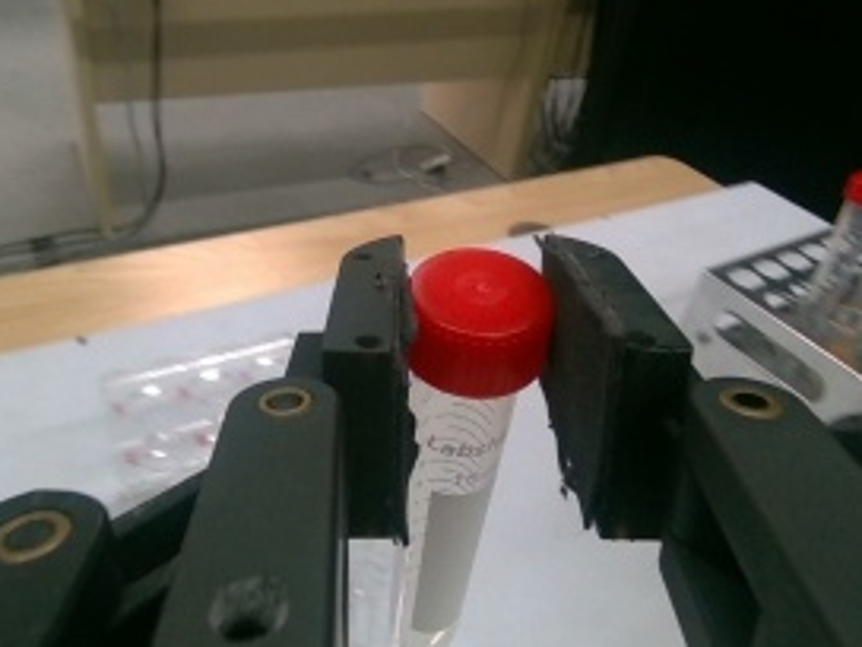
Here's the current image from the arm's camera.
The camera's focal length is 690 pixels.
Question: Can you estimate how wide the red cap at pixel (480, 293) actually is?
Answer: Approximately 19 millimetres.

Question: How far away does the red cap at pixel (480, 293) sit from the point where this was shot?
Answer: Approximately 101 millimetres.

